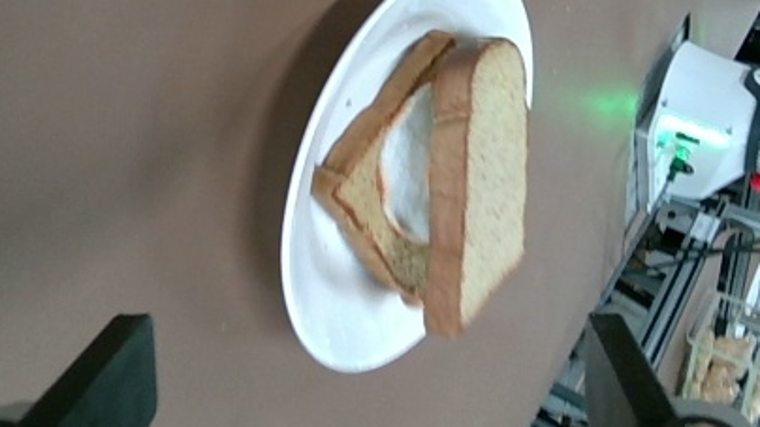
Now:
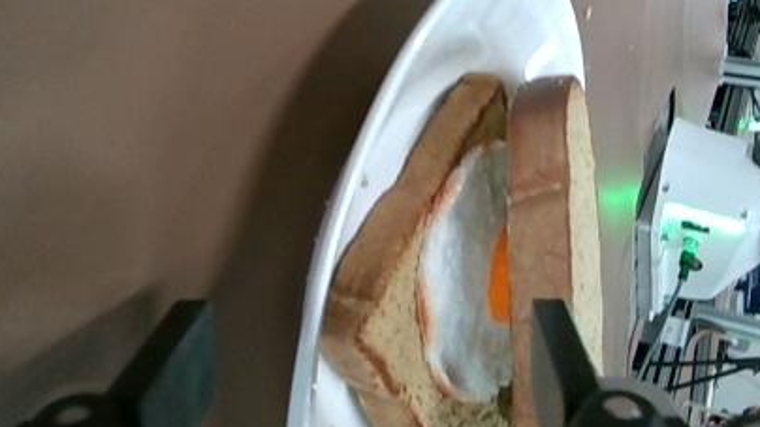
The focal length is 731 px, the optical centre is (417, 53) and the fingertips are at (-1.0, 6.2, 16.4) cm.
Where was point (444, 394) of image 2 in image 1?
[397, 234]
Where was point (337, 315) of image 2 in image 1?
[323, 181]
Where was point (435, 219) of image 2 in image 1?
[391, 128]
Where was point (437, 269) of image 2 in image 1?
[391, 159]
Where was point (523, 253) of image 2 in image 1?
[439, 153]
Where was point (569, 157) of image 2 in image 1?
[473, 96]
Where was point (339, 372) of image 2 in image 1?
[327, 213]
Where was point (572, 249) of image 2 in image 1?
[471, 153]
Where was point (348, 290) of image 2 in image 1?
[332, 167]
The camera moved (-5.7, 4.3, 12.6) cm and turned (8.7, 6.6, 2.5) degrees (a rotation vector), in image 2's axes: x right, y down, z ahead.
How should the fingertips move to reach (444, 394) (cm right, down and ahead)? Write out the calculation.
In image 1: (397, 234)
Lens distortion: small
Without the rotation = (397, 234) rotated by (-8.7, -6.6, -2.5) degrees = (320, 363)
Parallax in x = 320 − 444 = -124 px
Pixels from centre = 320 − 417 = -97 px
Depth = (focal length × move right − pixels from centre × move ahead) / parallax = (731 × (-5.7) − (-97) × 12.6) / (-124) = (-4166.7 − (-1222.2)) / (-124) = -2944.5 / (-124) = 23.7 cm
Right of the camera = (x − centre x) × depth / focal length = (444 − 417) × 23.7 / 731 = 0.9 cm
Down from the camera = (y − centre y) × depth / focal length = (394 − 53) × 23.7 / 731 = 11.1 cm
Offset = (right, down, depth) − fingertips = (0.9, 11.1, 23.7) − (-1.0, 6.2, 16.4) = (1.9, 4.9, 7.3) cm
Would the fingertips close on that exact spot? no
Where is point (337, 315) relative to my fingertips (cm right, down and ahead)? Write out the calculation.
In image 1: (323, 181)
Lens distortion: small
Without the rotation = (323, 181) rotated by (-8.7, -6.6, -2.5) degrees = (239, 310)
Parallax in x = 239 − 337 = -98 px
Pixels from centre = 239 − 417 = -178 px
Depth = (focal length × move right − pixels from centre × move ahead) / parallax = (731 × (-5.7) − (-178) × 12.6) / (-98) = (-4166.7 − (-2242.8)) / (-98) = -1923.9 / (-98) = 19.6 cm
Right of the camera = (x − centre x) × depth / focal length = (337 − 417) × 19.6 / 731 = -2.1 cm
Down from the camera = (y − centre y) × depth / focal length = (315 − 53) × 19.6 / 731 = 7.0 cm
Offset = (right, down, depth) − fingertips = (-2.1, 7.0, 19.6) − (-1.0, 6.2, 16.4) = (-1.1, 0.8, 3.2) cm
Would the fingertips close on that exact spot? no
